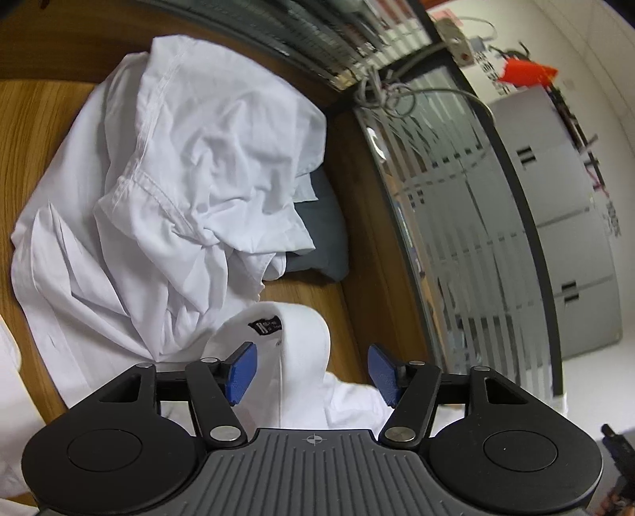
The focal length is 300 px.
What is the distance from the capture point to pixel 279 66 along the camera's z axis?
327 mm

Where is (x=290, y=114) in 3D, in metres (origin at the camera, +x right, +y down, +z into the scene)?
(-0.034, -0.170, 0.294)

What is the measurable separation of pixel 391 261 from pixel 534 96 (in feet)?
5.383

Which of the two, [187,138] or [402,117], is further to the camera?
[402,117]

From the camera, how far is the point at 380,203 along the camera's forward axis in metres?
0.447

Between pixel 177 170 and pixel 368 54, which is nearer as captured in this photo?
pixel 177 170

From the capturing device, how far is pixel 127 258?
201 mm

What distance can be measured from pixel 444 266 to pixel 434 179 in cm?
13.1

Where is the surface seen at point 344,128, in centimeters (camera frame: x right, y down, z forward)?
(3.7, -23.5, 45.9)

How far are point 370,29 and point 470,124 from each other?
197mm

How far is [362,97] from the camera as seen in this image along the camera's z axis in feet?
1.359

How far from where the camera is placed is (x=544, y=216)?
1.247m

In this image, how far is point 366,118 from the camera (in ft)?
1.463

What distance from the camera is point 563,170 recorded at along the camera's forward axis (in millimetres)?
1134

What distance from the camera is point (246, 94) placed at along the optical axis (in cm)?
25.0

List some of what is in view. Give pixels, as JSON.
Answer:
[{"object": "frosted glass partition", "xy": [468, 222]}, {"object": "table", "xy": [36, 119]}]

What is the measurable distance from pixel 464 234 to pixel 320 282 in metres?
0.233

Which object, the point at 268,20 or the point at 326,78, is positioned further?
the point at 326,78
